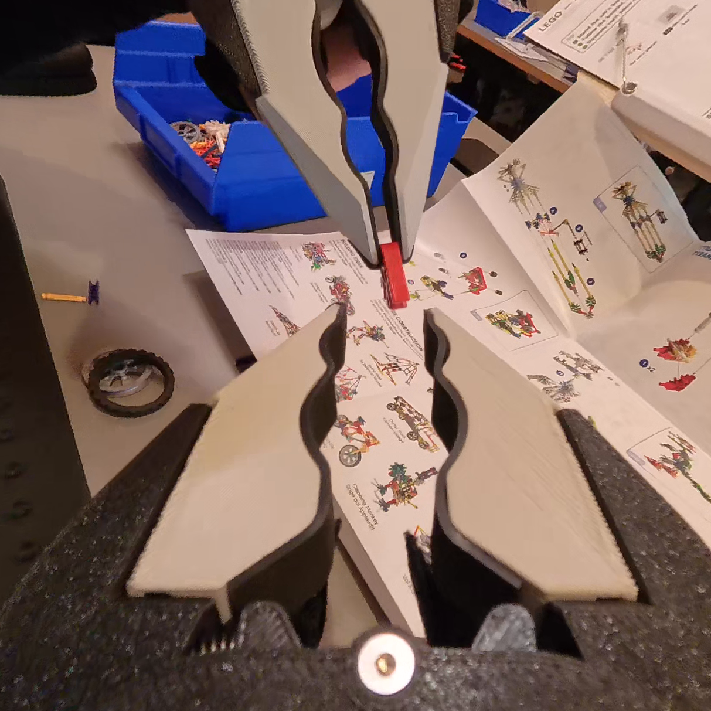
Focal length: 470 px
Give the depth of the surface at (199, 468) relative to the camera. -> 8.2 cm.
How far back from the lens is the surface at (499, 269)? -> 45.1 cm.
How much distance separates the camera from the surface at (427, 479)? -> 26.6 cm.
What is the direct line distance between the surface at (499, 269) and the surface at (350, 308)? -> 16.7 cm.
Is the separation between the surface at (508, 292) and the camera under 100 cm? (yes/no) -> Yes.
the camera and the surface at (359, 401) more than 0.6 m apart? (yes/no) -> No.
